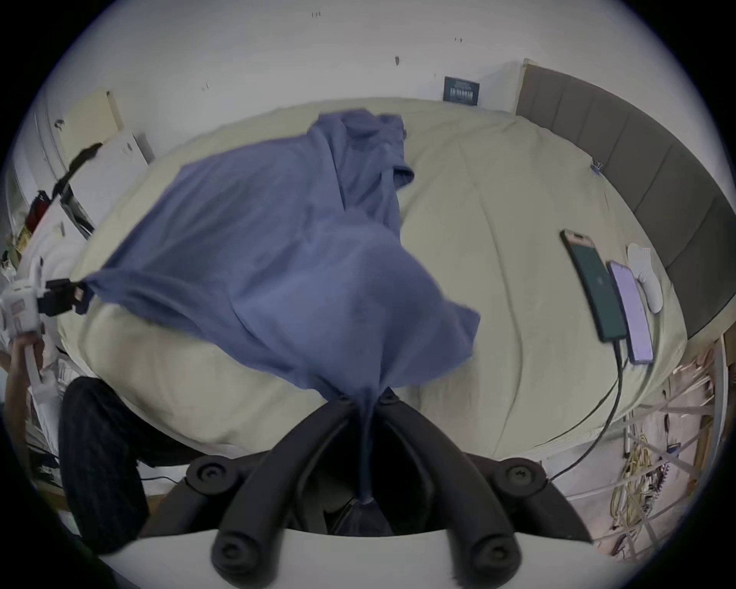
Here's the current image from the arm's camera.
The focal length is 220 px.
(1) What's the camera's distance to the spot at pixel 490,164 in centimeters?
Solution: 30.1
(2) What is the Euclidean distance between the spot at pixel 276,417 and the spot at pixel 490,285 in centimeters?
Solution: 22.2
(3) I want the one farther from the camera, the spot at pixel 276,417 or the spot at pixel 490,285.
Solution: spot at pixel 490,285
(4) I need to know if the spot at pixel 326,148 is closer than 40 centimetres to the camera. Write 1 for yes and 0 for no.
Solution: 1
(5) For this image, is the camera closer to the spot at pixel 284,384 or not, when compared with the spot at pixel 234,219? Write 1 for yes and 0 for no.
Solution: 1
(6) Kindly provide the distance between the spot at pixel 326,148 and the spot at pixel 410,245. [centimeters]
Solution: 21.6
